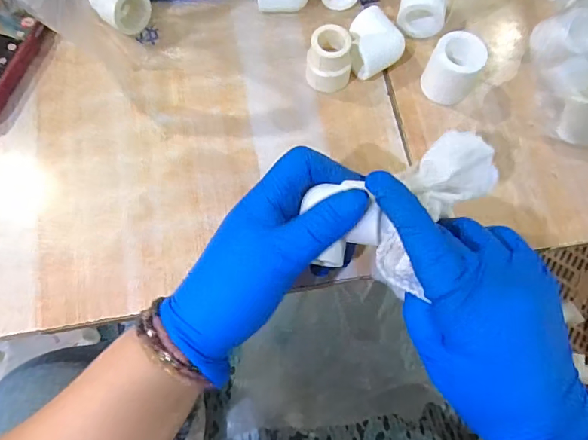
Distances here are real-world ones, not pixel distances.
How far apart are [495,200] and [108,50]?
1.036 feet

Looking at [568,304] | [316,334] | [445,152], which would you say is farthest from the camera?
[568,304]

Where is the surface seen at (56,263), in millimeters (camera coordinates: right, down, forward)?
(-161, 29, 297)

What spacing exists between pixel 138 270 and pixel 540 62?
0.315 meters

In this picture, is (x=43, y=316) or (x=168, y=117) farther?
(x=168, y=117)

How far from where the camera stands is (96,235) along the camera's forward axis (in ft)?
0.990

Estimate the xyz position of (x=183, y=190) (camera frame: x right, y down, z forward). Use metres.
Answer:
(-0.079, -0.021, 0.313)

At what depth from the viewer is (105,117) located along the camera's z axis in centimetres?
33.0

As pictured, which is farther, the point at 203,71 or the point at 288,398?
the point at 288,398

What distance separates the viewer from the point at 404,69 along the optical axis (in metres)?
0.346

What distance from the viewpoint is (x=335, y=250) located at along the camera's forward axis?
227mm

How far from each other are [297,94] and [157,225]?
143 millimetres

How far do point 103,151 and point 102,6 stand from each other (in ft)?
0.354

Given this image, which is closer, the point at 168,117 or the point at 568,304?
the point at 168,117

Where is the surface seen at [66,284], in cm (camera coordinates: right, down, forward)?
(-15.2, 4.3, 29.3)

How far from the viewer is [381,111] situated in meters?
0.333

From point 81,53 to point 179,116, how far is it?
99 mm

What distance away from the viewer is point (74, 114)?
332 mm

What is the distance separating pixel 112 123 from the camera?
328 millimetres

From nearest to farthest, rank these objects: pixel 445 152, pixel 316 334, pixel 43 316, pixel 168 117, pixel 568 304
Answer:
pixel 445 152 < pixel 43 316 < pixel 168 117 < pixel 316 334 < pixel 568 304

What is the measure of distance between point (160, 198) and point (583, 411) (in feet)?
0.891

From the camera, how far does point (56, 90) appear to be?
337mm

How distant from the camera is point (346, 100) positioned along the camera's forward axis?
1.100 feet
